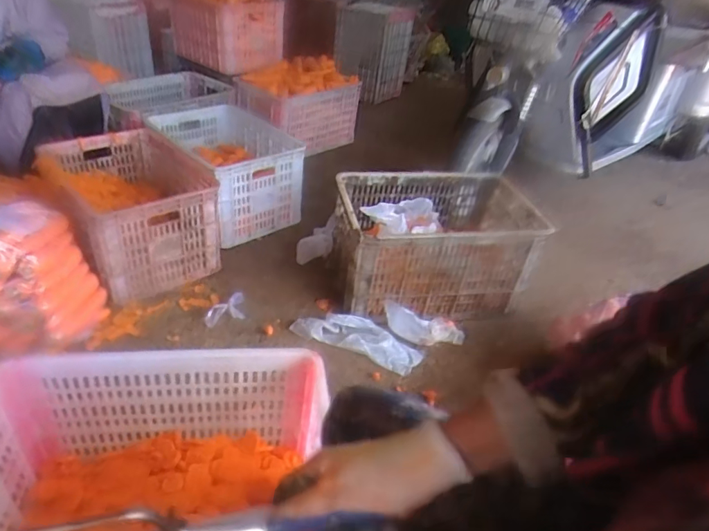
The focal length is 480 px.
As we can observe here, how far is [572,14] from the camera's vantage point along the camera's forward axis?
153.4 cm

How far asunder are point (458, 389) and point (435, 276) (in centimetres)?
30.7

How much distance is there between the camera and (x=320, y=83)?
2.14 m

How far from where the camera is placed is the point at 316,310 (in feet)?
4.84

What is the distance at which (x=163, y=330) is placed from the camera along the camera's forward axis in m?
1.30

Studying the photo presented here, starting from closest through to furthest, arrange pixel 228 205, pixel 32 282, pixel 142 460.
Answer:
pixel 142 460 < pixel 32 282 < pixel 228 205

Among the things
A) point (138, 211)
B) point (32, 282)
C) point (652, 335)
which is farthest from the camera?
point (138, 211)

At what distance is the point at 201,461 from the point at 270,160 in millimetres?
1046

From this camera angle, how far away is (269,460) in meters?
0.94

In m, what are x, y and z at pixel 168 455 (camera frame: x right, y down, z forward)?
(-0.349, 0.357, 0.885)

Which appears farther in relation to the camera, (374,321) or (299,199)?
(299,199)

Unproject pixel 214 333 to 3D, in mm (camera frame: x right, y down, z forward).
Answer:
(-395, 192, 1334)

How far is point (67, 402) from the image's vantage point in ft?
2.75

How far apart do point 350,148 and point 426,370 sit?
1654mm

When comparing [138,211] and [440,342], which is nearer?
[138,211]

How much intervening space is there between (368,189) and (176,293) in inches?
27.55

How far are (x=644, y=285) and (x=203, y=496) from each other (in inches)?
66.47

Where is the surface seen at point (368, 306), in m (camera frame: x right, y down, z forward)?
(0.036, 0.117, 1.381)

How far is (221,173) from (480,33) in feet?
3.01

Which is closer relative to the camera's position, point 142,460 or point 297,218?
point 142,460

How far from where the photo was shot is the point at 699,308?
0.30 meters

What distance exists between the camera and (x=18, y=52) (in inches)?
61.37

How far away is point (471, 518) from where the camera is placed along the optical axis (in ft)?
1.48
